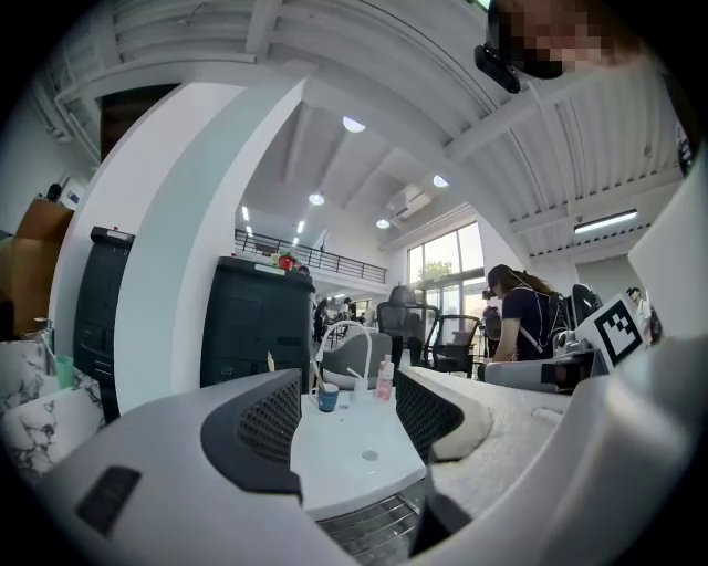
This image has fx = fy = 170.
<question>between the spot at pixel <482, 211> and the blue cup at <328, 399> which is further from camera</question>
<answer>It's the spot at pixel <482, 211>.</answer>
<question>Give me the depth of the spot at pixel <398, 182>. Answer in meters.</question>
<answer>Maybe 5.02 m.</answer>
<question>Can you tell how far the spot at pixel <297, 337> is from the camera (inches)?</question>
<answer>The camera is 30 in from the spot at pixel <297, 337>.</answer>
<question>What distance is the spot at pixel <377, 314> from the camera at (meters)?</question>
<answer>About 1.36 m from the camera.</answer>
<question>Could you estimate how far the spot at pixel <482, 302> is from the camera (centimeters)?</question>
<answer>Depth: 419 cm.</answer>
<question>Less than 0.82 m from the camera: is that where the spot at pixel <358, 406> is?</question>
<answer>yes</answer>
